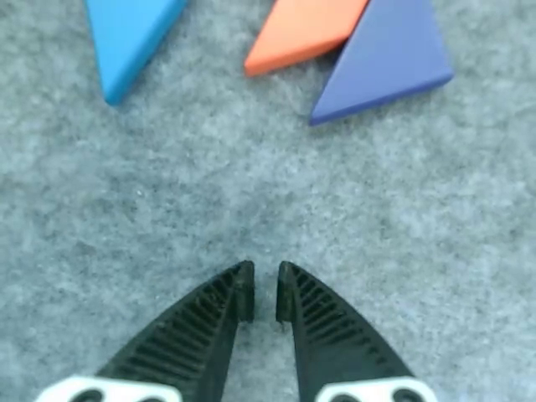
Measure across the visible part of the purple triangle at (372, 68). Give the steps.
Physical size ~ 2.5 cm
Edges: (358, 23), (383, 103)
Size in the image = sqrt((383 - 358)**2 + (103 - 23)**2) = 84 px
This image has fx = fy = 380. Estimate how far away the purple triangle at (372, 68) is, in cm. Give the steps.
Distance from the camera = focal length * physical size / size in the image = 380 * 2.5 / 84 = 11.3 cm
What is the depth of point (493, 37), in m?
0.12
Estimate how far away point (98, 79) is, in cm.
12.5
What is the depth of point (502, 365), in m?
0.12
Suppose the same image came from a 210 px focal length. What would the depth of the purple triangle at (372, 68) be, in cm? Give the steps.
Distance from the camera = focal length * physical size / size in the image = 210 * 2.5 / 84 = 6.2 cm
